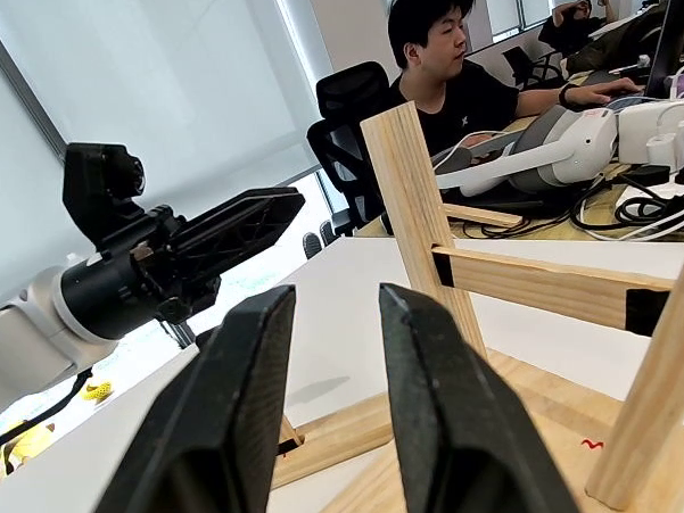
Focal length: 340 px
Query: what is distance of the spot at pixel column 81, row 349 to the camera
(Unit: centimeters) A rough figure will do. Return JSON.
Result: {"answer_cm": 20}
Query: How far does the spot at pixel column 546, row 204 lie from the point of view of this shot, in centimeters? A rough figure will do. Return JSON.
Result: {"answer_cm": 52}
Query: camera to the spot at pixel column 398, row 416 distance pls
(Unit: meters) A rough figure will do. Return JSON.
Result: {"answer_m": 0.08}
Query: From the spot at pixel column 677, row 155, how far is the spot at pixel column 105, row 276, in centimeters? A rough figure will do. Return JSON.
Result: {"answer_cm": 61}
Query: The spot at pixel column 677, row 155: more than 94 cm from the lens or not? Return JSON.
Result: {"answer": false}
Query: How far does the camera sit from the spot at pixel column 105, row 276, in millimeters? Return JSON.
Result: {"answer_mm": 187}
